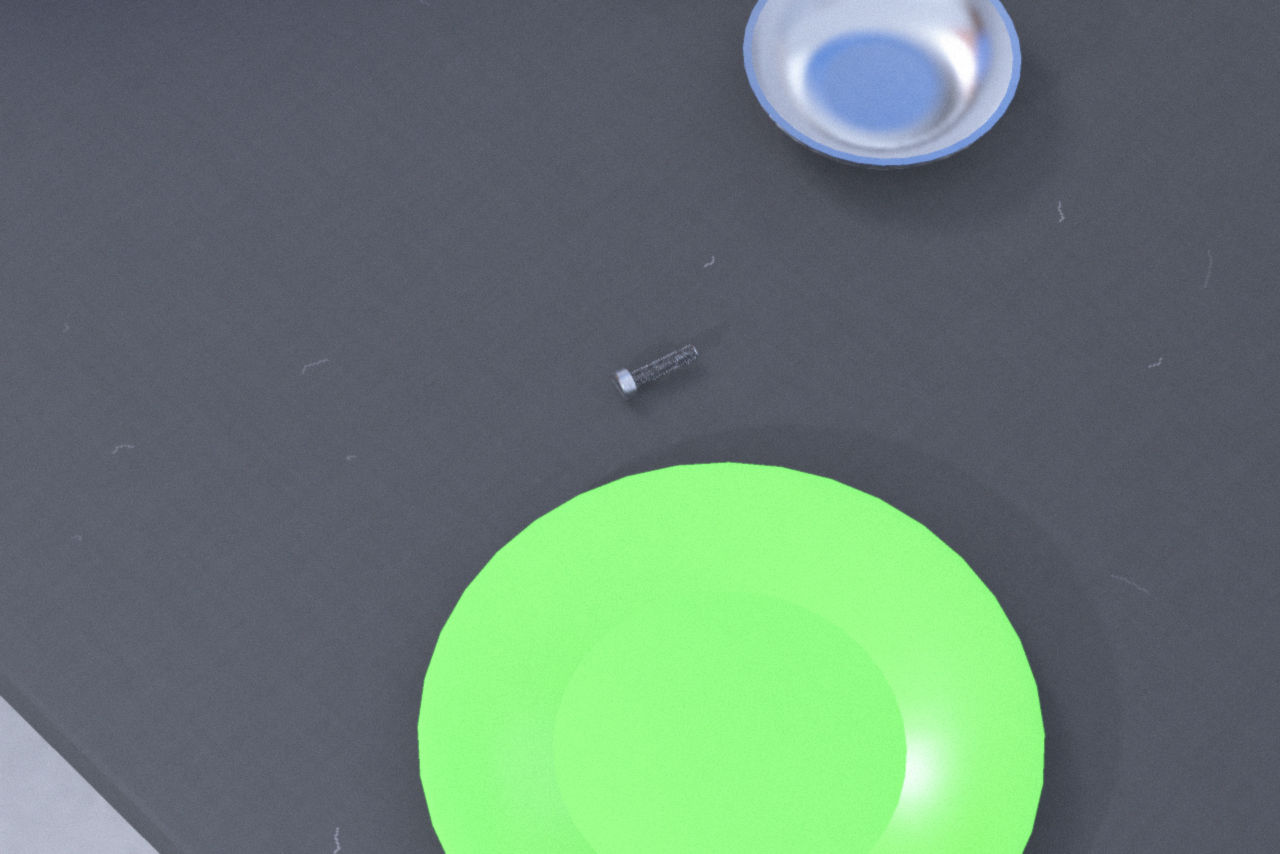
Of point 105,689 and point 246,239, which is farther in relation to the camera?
point 246,239

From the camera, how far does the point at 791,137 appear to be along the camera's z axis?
47.14 inches

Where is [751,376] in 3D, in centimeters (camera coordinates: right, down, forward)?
(3.9, -1.8, 116.6)

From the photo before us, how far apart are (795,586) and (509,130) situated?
0.711 feet

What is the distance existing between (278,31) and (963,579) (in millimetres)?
340

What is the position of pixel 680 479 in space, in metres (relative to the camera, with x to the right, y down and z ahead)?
(0.014, 0.018, 1.126)

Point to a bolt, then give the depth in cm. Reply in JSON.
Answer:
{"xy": [650, 372], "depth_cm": 115.7}

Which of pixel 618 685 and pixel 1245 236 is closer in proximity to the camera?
pixel 618 685

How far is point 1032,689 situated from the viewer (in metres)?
1.09

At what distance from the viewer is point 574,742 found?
1086mm

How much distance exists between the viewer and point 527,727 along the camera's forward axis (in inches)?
42.71

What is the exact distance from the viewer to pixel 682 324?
3.862 ft

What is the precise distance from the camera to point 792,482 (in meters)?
1.13

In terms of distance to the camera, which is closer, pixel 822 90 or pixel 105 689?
pixel 105 689

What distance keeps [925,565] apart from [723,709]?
0.08 m

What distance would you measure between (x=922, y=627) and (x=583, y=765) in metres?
0.12

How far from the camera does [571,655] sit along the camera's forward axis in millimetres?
1101

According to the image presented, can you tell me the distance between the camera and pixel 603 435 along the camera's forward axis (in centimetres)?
115.3
